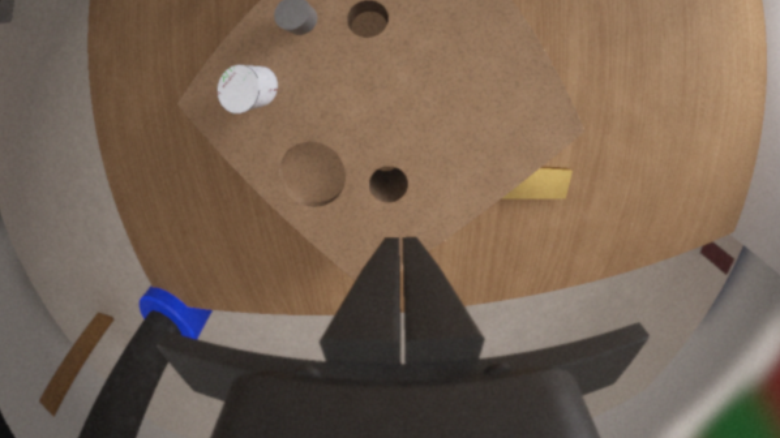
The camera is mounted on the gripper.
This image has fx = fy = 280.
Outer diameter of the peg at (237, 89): 21 mm
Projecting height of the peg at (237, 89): 23 mm
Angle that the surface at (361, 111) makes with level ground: 0°
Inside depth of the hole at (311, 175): 7 mm
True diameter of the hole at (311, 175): 36 mm
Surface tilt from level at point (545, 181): 0°
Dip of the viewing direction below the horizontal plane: 62°
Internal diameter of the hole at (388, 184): 20 mm
